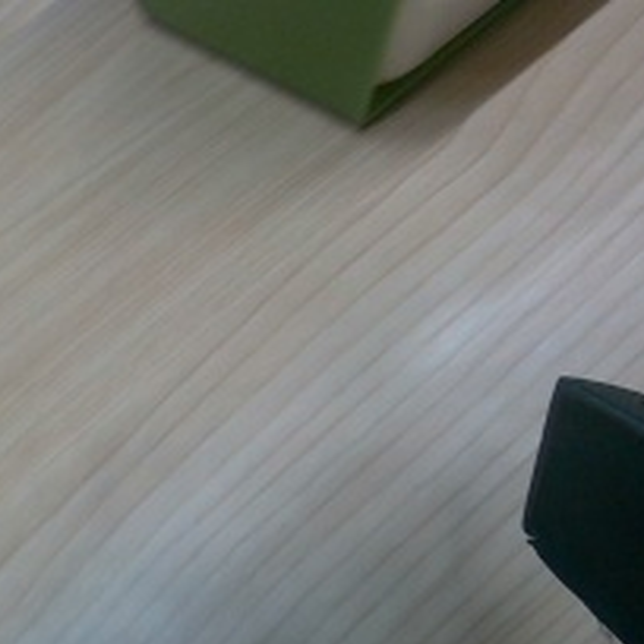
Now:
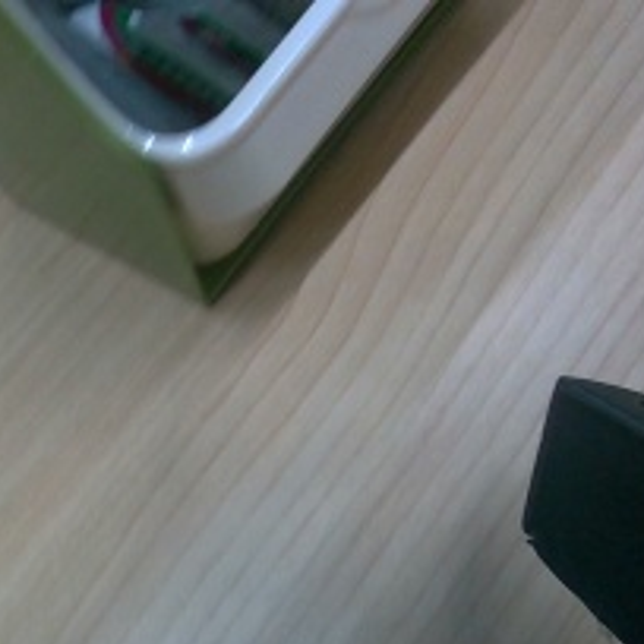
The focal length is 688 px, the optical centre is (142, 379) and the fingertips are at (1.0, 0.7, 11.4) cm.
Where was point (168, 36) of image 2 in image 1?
out of view
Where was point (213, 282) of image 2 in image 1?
[377, 102]
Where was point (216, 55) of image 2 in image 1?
out of view
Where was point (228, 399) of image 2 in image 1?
[373, 212]
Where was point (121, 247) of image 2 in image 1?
[268, 66]
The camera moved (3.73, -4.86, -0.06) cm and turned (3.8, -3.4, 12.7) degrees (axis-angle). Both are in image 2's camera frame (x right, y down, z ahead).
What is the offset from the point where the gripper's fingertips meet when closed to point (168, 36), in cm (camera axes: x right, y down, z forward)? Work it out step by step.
Match in image 1: out of view, so can't triangulate
Depth ≈ 15.1 cm
Right of the camera = (x − centre x) × depth ÷ focal length = (168 − 142) × 15.1 ÷ 688 = 0.6 cm
Down from the camera = (y − centre y) × depth ÷ focal length = (36 − 379) × 15.1 ÷ 688 = -7.5 cm
Offset = (right, down, depth) − fingertips = (0.6, -7.5, 15.1) − (1.0, 0.7, 11.4) = (-0.4, -8.2, 3.7) cm
If I closed now, would that point be between the fingertips? no
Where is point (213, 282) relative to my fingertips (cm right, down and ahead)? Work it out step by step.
Match in image 1: (377, 102)
Lens distortion: small
Corrected for the turn = (377, 102) rotated by (-3.8, 3.4, -12.7) degrees = (354, 100)
Shift in y = 100 − 282 = -182 px
Pixels from centre = 100 − 379 = -279 px
Depth = (focal length × move down − pixels from centre × move ahead) ÷ shift = (688 × (-4.86) − (-279) × (-0.06)) ÷ (-182) = (-3343.68 − 16.74) ÷ (-182) = -3360.42 ÷ (-182) = 18.5 cm
Right of the camera = (x − centre x) × depth ÷ focal length = (213 − 142) × 18.5 ÷ 688 = 1.9 cm
Down from the camera = (y − centre y) × depth ÷ focal length = (282 − 379) × 18.5 ÷ 688 = -2.6 cm
Offset = (right, down, depth) − fingertips = (1.9, -2.6, 18.5) − (1.0, 0.7, 11.4) = (0.9, -3.3, 7.1) cm
If I closed now, would that point be between the fingertips? no
